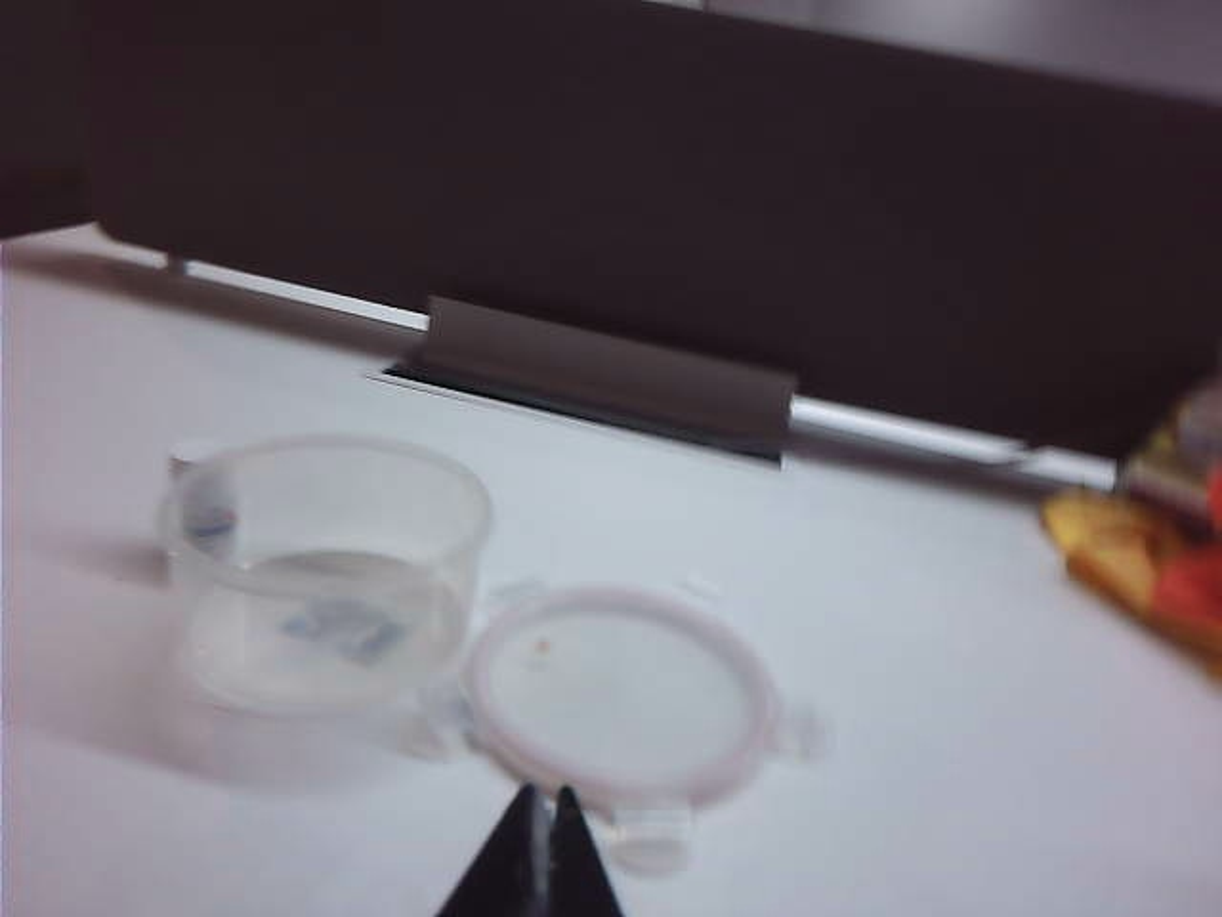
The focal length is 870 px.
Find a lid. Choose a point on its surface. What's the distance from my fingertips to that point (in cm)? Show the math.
Where the fingertips would meet: pixel (540, 793), depth: about 9.6 cm
Lid: pixel (621, 696), depth: about 43.6 cm
Forward = object depth - fingertip depth = 43.6 - 9.6 = 34.0 cm
Right of the fingertips: about 0.9 cm
Down from the fingertips: about 8.4 cm
Straight-line distance = sqrt(forward^2 + right^2 + down^2) = sqrt(34.0^2 + 0.9^2 + 8.4^2) = 35.0 cm
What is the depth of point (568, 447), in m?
0.708
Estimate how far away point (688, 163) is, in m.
0.759
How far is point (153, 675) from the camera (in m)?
0.407
